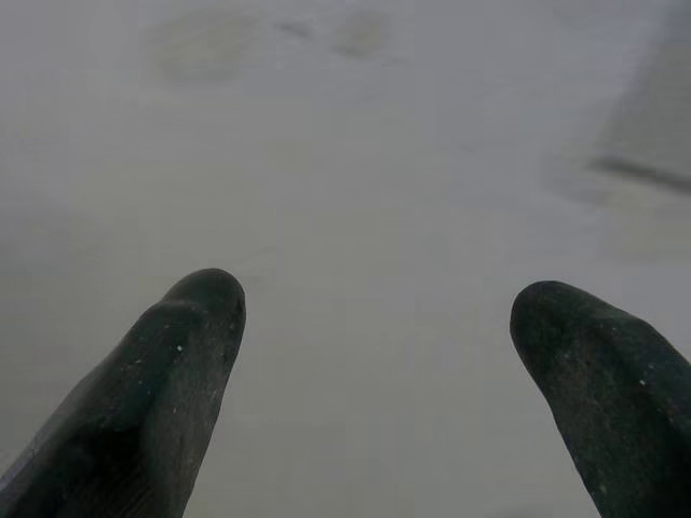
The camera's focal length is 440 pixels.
depth from camera for the surface at x=418, y=189
In mm, please. Answer: 300 mm.
Along the viewing direction, how far away is the surface at x=376, y=21? In mm, please. Answer: 263 mm.
How much farther off is the surface at x=327, y=26 than the surface at x=574, y=329? In mm, please. Answer: 190 mm.
Estimate the distance between the camera and the surface at x=554, y=308. In mm, please. Answer: 88 mm.
What's the distance between the surface at x=566, y=192 and the surface at x=132, y=364? In mm, please. Answer: 280 mm.
